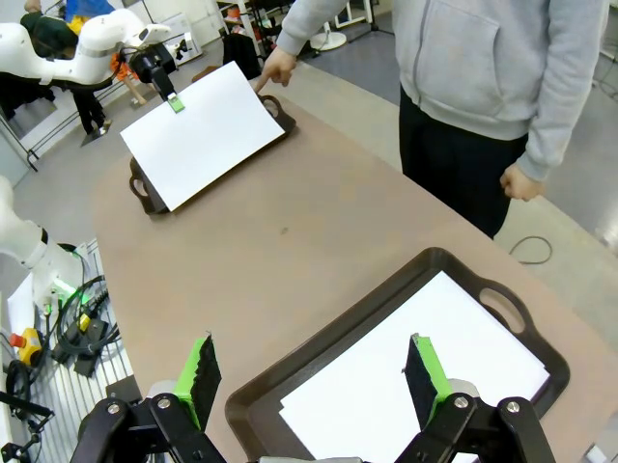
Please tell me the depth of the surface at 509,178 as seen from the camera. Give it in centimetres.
Its depth is about 62.0 centimetres.

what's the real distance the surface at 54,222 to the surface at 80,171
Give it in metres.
Around 0.622 metres, point to point.

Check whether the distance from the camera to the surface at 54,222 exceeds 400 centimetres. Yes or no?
no

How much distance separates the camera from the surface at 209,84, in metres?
The camera is 0.688 metres from the surface at 209,84.

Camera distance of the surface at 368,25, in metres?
It's 3.240 metres away.

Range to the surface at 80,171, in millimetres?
2745 millimetres, roughly.

